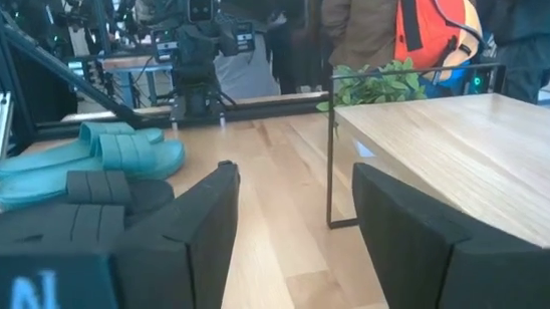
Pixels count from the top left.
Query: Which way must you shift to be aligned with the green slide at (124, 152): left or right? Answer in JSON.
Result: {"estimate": "left"}
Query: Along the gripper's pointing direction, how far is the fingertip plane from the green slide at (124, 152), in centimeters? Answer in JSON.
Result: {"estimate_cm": 34.9}
